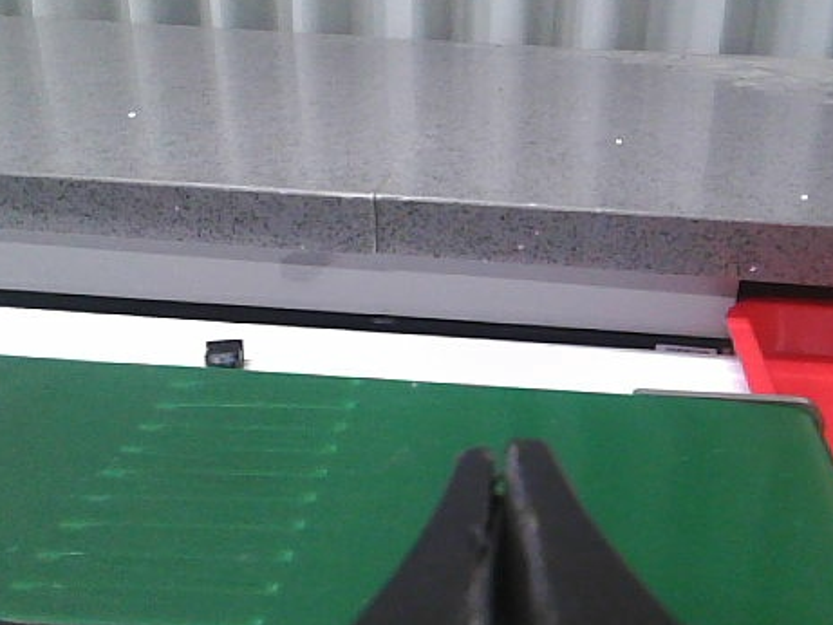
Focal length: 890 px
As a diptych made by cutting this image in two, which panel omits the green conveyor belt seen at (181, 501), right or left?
right
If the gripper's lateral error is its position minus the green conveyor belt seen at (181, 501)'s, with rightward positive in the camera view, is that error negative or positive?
positive
